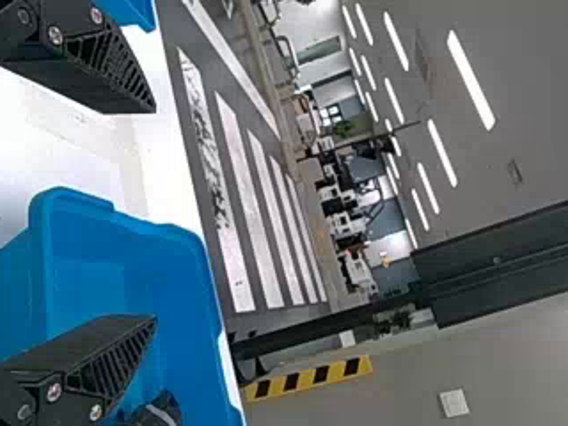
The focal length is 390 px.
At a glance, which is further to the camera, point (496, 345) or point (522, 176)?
point (522, 176)

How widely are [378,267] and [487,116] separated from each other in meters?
5.08

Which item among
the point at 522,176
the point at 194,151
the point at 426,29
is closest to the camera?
the point at 194,151

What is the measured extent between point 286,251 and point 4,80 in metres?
4.07

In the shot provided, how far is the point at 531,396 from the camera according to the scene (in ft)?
6.53

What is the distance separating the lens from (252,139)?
4.79 m

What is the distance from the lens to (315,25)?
24.034 feet

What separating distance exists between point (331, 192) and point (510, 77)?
526.4 cm

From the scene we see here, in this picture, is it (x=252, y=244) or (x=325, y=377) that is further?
(x=252, y=244)

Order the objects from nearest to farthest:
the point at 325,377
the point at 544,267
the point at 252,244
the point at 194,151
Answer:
1. the point at 544,267
2. the point at 325,377
3. the point at 194,151
4. the point at 252,244

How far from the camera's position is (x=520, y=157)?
383.8cm

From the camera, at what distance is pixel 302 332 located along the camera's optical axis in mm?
1649

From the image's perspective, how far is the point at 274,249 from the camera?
3911 mm

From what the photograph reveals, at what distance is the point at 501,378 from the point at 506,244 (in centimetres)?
94.6

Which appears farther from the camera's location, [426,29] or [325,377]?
[426,29]

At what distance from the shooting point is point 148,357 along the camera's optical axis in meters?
0.42

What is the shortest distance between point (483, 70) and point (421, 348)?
3.23m

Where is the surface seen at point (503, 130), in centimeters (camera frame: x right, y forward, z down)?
(235.1, 405.1, -88.7)

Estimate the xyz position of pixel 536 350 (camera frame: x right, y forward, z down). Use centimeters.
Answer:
(135.4, 201.8, 73.8)

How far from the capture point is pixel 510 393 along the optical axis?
6.619 feet

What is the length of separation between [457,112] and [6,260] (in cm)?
575.7

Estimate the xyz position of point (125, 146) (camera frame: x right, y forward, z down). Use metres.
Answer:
(-0.214, 0.523, -0.090)

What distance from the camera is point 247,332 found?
9.032 feet
